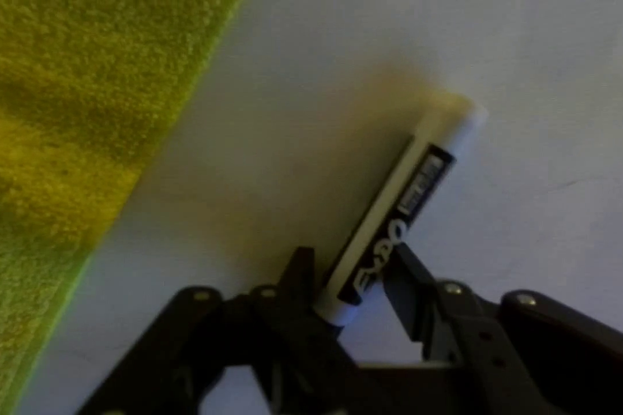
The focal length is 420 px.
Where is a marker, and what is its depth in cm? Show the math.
Position in the image: (454, 119)
Edge pixels: (377, 196), (413, 220)
Size in pixels = sqrt((413 - 377)^2 + (220 - 196)^2) = 43 px
Real size: about 1.5 cm
Depth = focal length * real size / size in pixels = 420 * 1.5 / 43 = 14.7 cm
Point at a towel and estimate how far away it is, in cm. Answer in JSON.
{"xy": [49, 81], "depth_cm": 13.2}
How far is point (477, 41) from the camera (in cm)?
14.6
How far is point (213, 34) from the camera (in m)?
0.135
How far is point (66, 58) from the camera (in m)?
0.131
